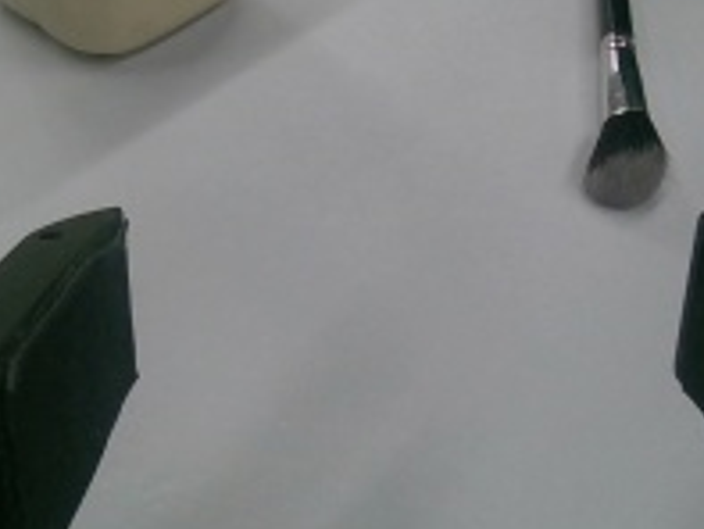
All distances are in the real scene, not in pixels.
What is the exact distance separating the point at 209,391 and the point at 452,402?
62 millimetres

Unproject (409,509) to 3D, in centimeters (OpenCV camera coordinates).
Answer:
(1.3, 5.8, 18.4)

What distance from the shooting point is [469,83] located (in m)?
0.281

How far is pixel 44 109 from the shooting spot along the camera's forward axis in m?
0.249

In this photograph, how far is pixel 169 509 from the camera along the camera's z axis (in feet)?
0.579

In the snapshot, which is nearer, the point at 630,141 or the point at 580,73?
the point at 630,141

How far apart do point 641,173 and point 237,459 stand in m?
0.151

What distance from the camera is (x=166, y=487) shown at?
0.588 ft

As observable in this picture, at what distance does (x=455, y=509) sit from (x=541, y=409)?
0.123 feet

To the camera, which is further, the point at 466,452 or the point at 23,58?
the point at 23,58

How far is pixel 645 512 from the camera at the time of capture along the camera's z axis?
0.191m

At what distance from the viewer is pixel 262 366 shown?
0.662 feet

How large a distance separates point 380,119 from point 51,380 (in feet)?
0.657

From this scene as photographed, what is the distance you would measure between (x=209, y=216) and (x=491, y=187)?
0.297 ft

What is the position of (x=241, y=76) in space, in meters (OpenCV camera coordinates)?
(-0.039, -0.066, 0.269)

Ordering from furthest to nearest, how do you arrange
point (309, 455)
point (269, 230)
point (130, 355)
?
point (269, 230), point (309, 455), point (130, 355)

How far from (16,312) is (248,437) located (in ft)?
0.391

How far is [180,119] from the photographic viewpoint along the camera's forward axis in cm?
25.4

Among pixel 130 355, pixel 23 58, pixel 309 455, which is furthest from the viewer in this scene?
pixel 23 58

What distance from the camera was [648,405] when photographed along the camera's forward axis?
20.9 centimetres

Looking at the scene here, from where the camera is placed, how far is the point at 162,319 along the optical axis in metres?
0.207

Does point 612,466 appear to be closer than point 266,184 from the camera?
Yes

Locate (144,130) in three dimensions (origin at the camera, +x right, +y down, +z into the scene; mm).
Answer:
(-67, -43, 249)
